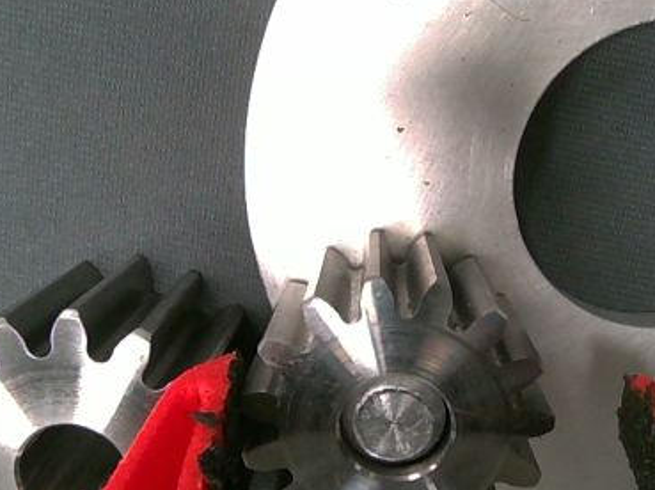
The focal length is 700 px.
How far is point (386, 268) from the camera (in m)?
0.10
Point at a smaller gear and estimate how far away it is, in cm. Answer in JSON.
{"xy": [31, 423], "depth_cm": 9.5}
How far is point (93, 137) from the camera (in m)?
0.12
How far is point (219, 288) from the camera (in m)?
0.13
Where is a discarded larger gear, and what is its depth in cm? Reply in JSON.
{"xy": [394, 379], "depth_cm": 8.6}
